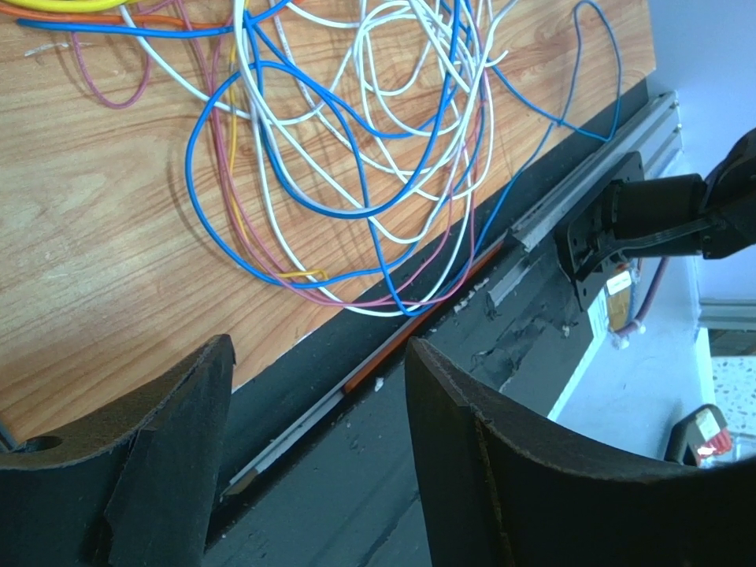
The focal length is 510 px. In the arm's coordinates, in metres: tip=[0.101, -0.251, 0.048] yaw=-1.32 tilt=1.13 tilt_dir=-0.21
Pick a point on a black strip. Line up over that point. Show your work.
Black strip: pixel (330, 355)
Spot straight below the gripper: (238, 347)
Error right in the picture ≈ 0.052 m
Error up in the picture ≈ -0.005 m
Picture right, in the arm's axes = (cos(yaw), sin(yaw)) = (cos(-1.32), sin(-1.32)) = (0.248, -0.969)
Picture up, in the arm's axes = (-sin(yaw), cos(yaw)) = (0.969, 0.248)
Move = error right × picture right + error up × picture up = 0.052 × (0.248, -0.969) + (-0.005) × (0.969, 0.248) = (0.008, -0.052) m
Goal = tip + move = (0.101, -0.251) + (0.008, -0.052) = (0.109, -0.303) m
Length of the move = √(0.008² + (-0.052)²) = 0.053 m
Lined up to begin with (within 0.02 m)? 0.053 ≥ 0.02, so no
